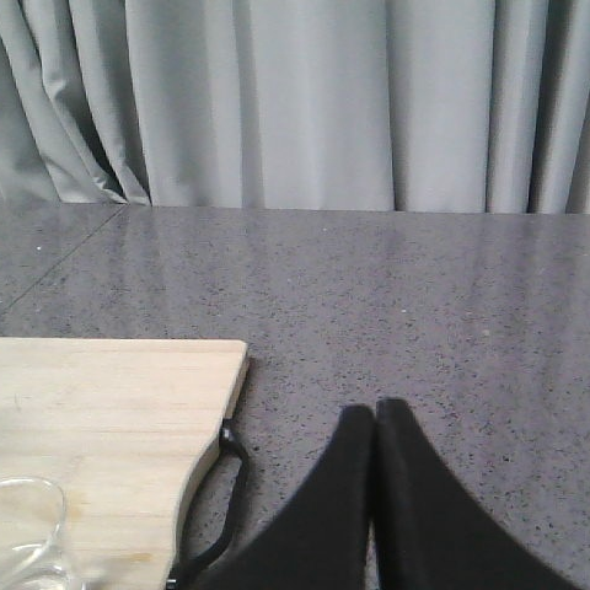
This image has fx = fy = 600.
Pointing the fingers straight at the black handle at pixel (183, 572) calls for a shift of 3.4 inches to the left and 5.6 inches down.
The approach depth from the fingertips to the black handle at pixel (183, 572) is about 4.2 inches.
